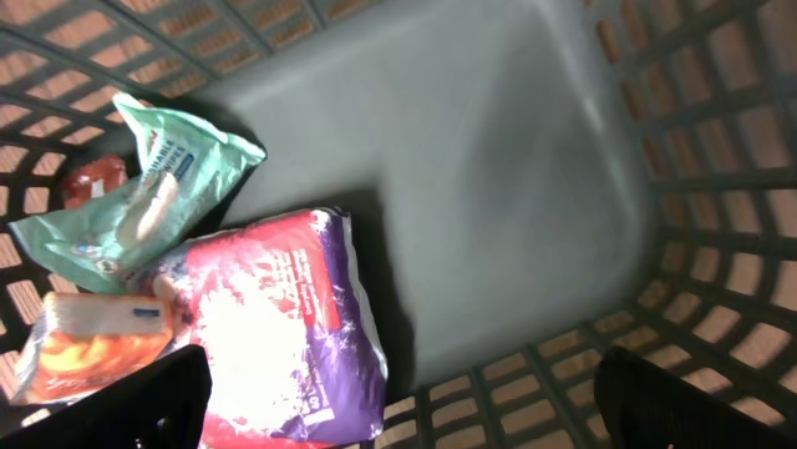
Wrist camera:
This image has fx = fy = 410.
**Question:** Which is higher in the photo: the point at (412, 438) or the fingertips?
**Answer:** the fingertips

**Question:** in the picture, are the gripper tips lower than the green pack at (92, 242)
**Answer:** yes

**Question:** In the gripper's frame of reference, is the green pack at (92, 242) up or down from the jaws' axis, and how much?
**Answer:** down 2.8 cm

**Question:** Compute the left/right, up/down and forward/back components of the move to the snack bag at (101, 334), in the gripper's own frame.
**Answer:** left 13.7 cm; down 5.4 cm; forward 7.2 cm

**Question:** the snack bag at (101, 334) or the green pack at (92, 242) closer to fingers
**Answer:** the snack bag

